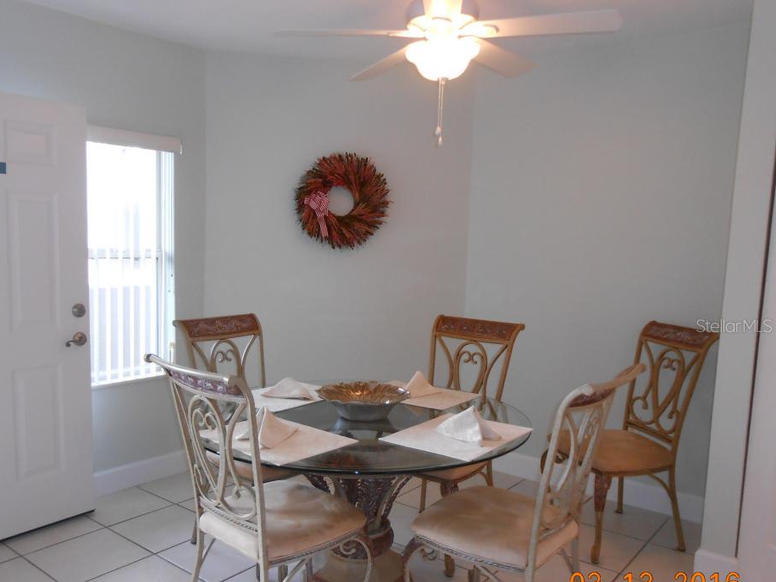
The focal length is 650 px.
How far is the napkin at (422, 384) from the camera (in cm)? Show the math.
Edge pixels: (416, 371), (435, 393)
Actual size ≈ 13.0 cm
Size in pixels = √((435 − 416)² + (393 − 371)²) = 29 px
Depth = focal length × actual size / size in pixels = 650 × 13.0 / 29 = 291.4 cm
